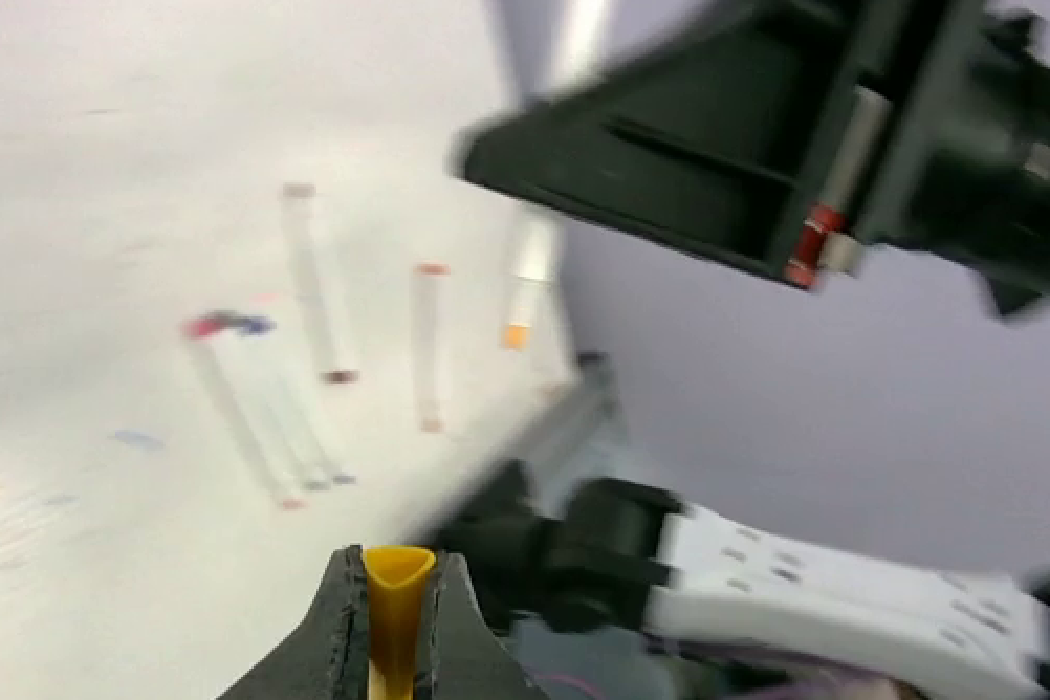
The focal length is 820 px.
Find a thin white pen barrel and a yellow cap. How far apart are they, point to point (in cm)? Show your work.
Thin white pen barrel: pixel (313, 248), depth ≈ 45.9 cm
Yellow cap: pixel (397, 569), depth ≈ 13.5 cm
Difference in the image plane ≈ 14.7 cm
Depth difference = 45.9 − 13.5 = 32.4 cm
Distance = √(difference in the image plane² + depth difference²) = √(14.7² + 32.4²) = 35.6 cm
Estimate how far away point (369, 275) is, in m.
0.501
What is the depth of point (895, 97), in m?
0.202
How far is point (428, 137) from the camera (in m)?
0.560
